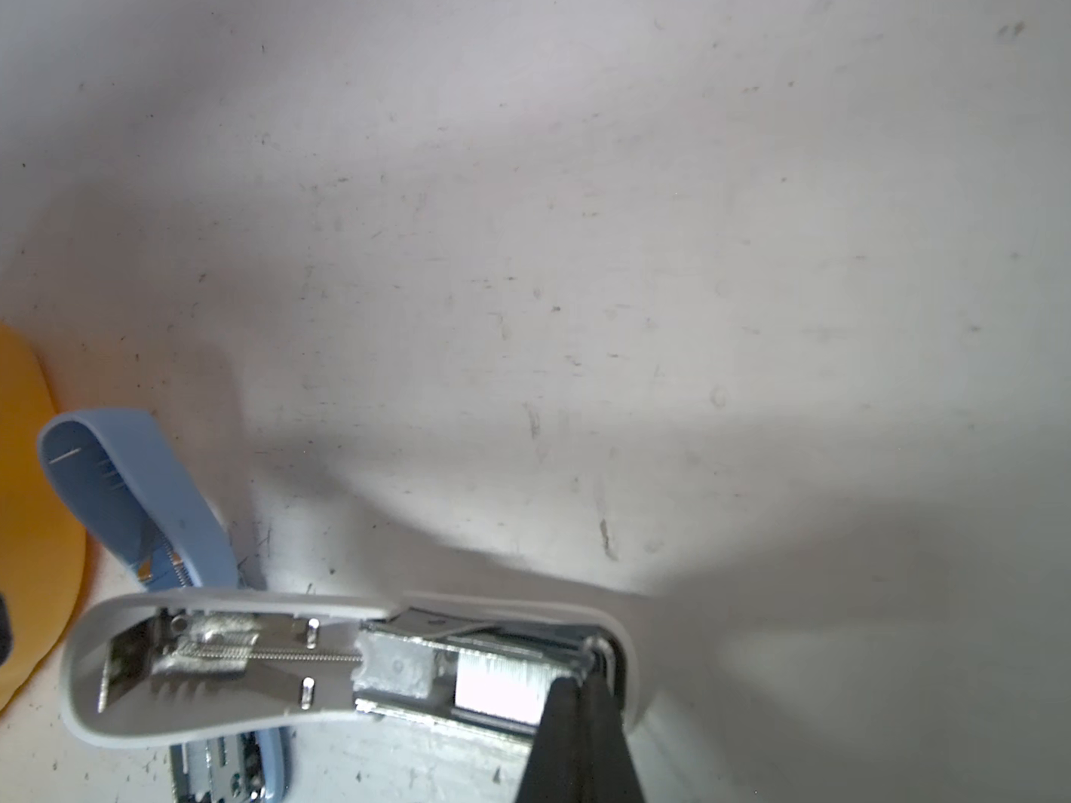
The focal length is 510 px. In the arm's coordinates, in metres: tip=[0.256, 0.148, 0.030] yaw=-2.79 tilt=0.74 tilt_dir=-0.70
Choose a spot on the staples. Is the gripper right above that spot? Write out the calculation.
Staples: pixel (498, 685)
Spot straight below the gripper: (602, 675)
Gap right in the image ≈ -0.018 m
Gap up in the image ≈ -0.001 m
Image right, in the arm's axes = (cos(yaw), sin(yaw)) = (cos(-2.79), sin(-2.79)) = (-0.939, -0.344)
Image up, in the arm's axes = (-sin(yaw), cos(yaw)) = (0.344, -0.939)
Move = gap right × image right + gap up × image up = -0.018 × (-0.939, -0.344) + (-0.001) × (0.344, -0.939) = (0.017, 0.007) m
New position = tip + move = (0.256, 0.148) + (0.017, 0.007) = (0.273, 0.155) m
Length of the move = √(0.017² + 0.007²) = 0.018 m
Lined up (within 0.02 m)? 0.018 < 0.02, so yes
